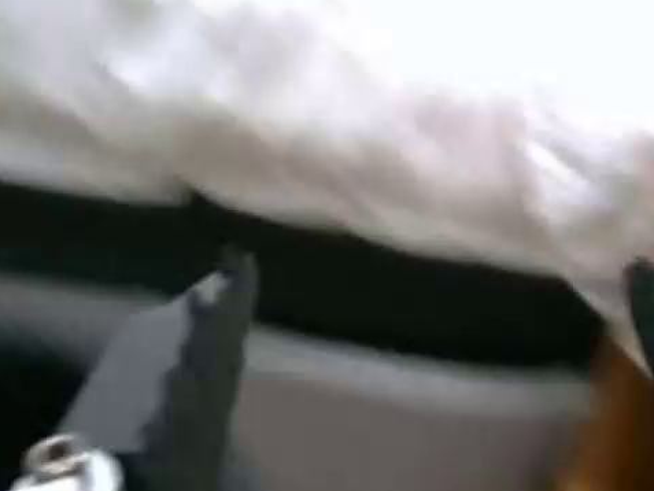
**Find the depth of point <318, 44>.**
71.6cm

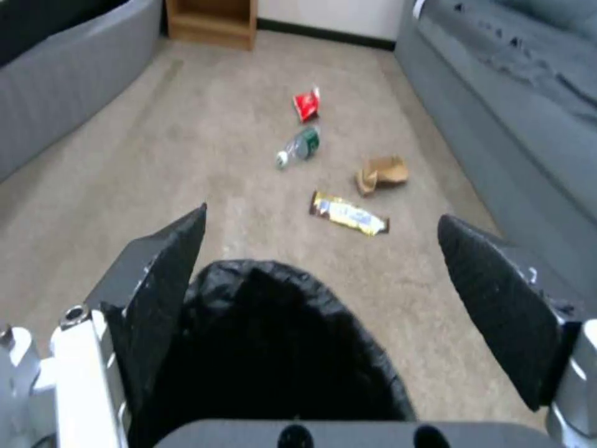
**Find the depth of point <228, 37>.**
147.1cm

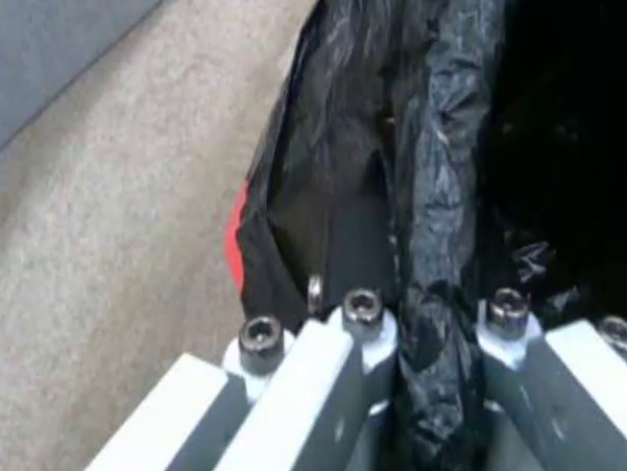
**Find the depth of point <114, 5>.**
54.0cm

